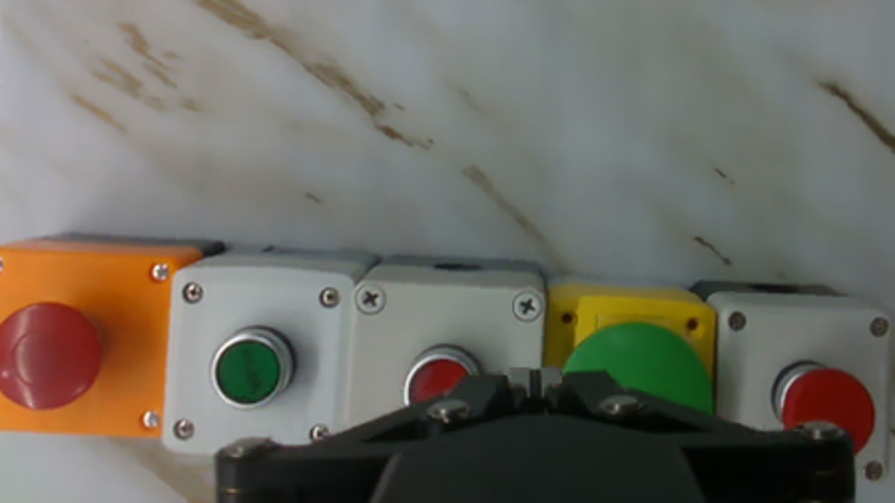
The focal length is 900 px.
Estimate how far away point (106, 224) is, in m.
0.417
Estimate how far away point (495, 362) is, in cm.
34.5
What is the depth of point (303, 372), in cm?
34.9
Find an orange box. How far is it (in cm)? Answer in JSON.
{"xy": [100, 274], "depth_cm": 35.5}
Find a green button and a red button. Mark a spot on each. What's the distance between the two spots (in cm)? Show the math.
Green button: at (640, 352), depth: about 34.3 cm
Red button: at (48, 342), depth: about 33.1 cm
Offset in the image plane: about 21.8 cm
Depth offset = 34.3 - 33.1 = 1.2 cm
Distance = sqrt(offset in the image plane^2 + depth offset^2) = sqrt(21.8^2 + 1.2^2) = 21.8 cm
